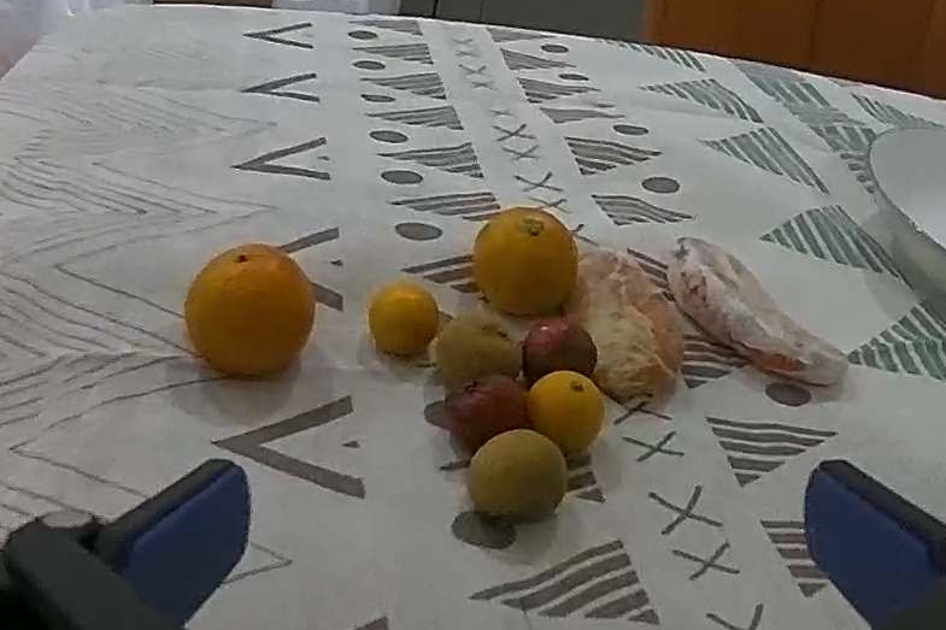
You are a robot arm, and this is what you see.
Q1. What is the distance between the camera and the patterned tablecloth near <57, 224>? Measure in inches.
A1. ~12.3 in.

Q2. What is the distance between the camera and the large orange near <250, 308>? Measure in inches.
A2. ~10.3 in.

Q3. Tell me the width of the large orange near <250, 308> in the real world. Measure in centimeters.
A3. ~4.2 cm.

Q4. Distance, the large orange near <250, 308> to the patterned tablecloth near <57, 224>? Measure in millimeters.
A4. ~113 mm.

